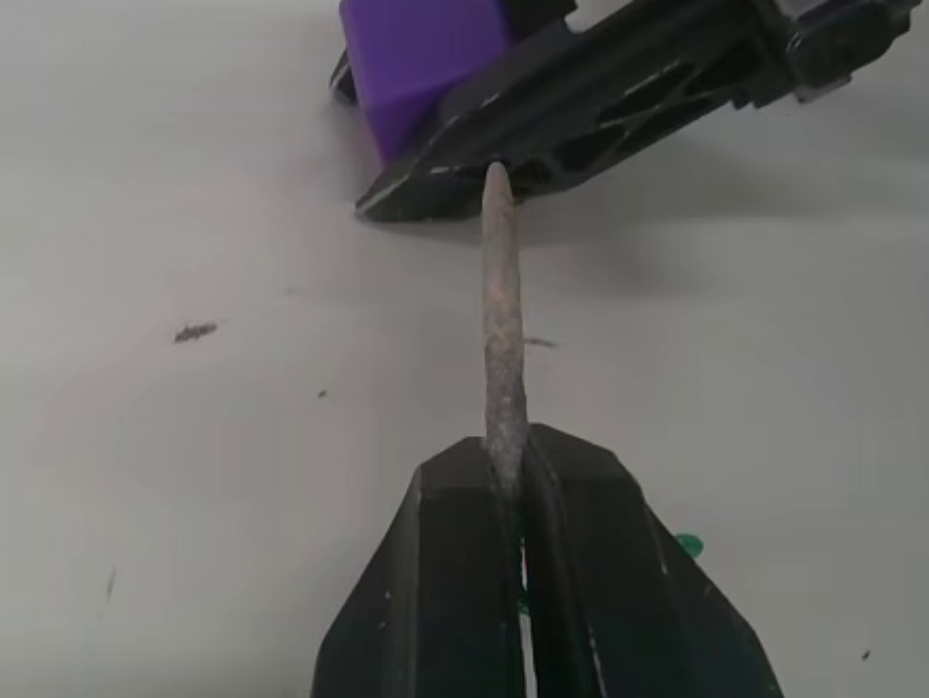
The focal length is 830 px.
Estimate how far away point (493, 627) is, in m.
0.064
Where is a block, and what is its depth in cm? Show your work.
Position in the image: (428, 30)
Edges: (355, 84), (506, 26)
Apparent size = √((506 - 355)² + (84 - 26)²) = 162 px
True size ≈ 3.1 cm
Depth = focal length × true size / apparent size = 830 × 3.1 / 162 = 15.9 cm
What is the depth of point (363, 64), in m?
0.161
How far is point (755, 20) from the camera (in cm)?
13.5
